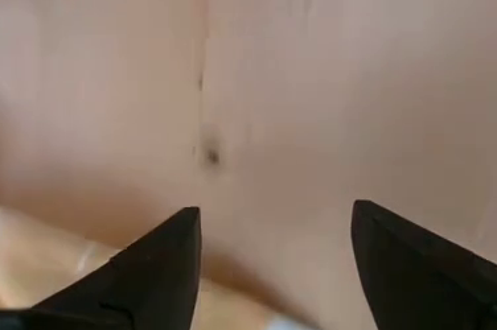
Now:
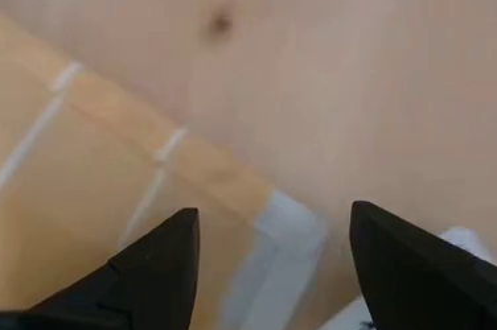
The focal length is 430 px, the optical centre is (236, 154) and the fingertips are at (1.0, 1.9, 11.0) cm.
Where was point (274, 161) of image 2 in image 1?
[276, 284]
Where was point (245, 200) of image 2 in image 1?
[250, 321]
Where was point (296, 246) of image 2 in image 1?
out of view
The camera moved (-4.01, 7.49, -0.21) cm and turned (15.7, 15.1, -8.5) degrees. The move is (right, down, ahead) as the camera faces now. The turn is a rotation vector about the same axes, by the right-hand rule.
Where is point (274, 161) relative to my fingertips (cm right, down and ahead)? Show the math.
Match in image 1: (276, 284)
Lens distortion: small
With the camera's turn undone = (276, 284) rotated by (-15.7, -15.1, 8.5) degrees = (126, 429)
Shift in y = 429 − 161 = 268 px
Pixels from centre = 429 − 154 = 275 px
Depth = (focal length × move down − pixels from centre × move ahead) / shift = (430 × 7.49 − 275 × (-0.21)) / 268 = (3220.7 − (-57.75)) / 268 = 3278.45 / 268 = 12.2 cm
Right of the camera = (x − centre x) × depth / focal length = (274 − 236) × 12.2 / 430 = 1.1 cm
Down from the camera = (y − centre y) × depth / focal length = (161 − 154) × 12.2 / 430 = 0.2 cm
Offset = (right, down, depth) − fingertips = (1.1, 0.2, 12.2) − (1.0, 1.9, 11.0) = (0.1, -1.7, 1.2) cm
Would closing now pinch that exact spot? no
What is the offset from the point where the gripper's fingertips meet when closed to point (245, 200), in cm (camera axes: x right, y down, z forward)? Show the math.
Match in image 1: (250, 321)
Lens distortion: small
With the camera's turn undone = (250, 321) rotated by (-15.7, -15.1, 8.5) degrees = (86, 478)
Shift in y = 478 − 200 = 278 px
Pixels from centre = 478 − 154 = 324 px
Depth = (focal length × move down − pixels from centre × move ahead) / shift = (430 × 7.49 − 324 × (-0.21)) / 278 = (3220.7 − (-68.04)) / 278 = 3288.74 / 278 = 11.8 cm
Right of the camera = (x − centre x) × depth / focal length = (245 − 236) × 11.8 / 430 = 0.2 cm
Down from the camera = (y − centre y) × depth / focal length = (200 − 154) × 11.8 / 430 = 1.3 cm
Offset = (right, down, depth) − fingertips = (0.2, 1.3, 11.8) − (1.0, 1.9, 11.0) = (-0.8, -0.6, 0.8) cm
Would closing now pinch that exact spot? maybe
